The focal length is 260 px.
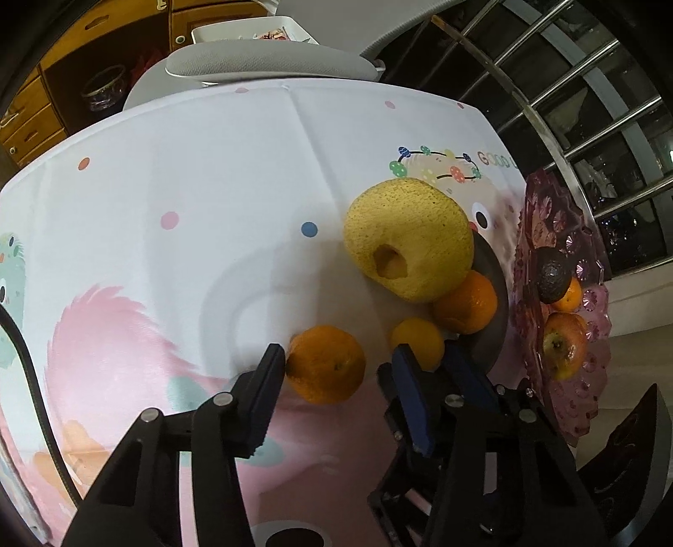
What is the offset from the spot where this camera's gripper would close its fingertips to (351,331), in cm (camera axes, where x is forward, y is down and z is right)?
(2.5, -0.7, 1.0)

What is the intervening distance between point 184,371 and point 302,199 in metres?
0.13

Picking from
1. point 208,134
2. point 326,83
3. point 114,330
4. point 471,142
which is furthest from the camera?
point 471,142

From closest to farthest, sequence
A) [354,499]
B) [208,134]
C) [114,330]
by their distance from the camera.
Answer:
1. [114,330]
2. [354,499]
3. [208,134]

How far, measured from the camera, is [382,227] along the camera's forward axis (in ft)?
0.39

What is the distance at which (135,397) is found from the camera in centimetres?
10.5

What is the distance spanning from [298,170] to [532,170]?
468 millimetres

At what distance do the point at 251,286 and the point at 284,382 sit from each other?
0.188 feet

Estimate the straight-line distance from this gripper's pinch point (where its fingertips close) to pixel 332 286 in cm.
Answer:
4.4

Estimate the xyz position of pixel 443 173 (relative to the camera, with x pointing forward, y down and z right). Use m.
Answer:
(0.218, -0.109, 0.104)

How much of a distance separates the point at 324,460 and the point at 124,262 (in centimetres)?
17.2

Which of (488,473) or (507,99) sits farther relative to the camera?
(507,99)

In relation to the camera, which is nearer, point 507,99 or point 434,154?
point 434,154

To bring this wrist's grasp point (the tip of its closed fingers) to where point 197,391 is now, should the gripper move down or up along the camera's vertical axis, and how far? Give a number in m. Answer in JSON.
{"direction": "down", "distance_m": 0.023}

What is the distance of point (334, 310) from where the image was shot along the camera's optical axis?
0.15m

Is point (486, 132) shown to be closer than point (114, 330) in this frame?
No

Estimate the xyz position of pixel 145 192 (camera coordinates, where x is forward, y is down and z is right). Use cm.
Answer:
(13.0, -6.2, -12.6)

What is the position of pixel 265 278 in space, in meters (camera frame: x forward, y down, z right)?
(0.146, -0.004, -0.040)

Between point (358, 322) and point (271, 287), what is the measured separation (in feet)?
0.19

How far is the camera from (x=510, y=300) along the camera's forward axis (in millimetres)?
211

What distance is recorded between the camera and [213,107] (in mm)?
157

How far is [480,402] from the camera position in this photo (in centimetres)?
12.3

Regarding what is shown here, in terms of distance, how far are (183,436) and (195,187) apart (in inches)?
5.68

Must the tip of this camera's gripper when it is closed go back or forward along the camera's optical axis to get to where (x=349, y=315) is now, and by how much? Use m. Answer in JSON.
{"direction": "forward", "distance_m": 0.027}

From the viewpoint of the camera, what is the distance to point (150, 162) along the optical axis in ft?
0.44

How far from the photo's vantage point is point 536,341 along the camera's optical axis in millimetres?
119

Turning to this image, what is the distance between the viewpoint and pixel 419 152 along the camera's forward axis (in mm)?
213
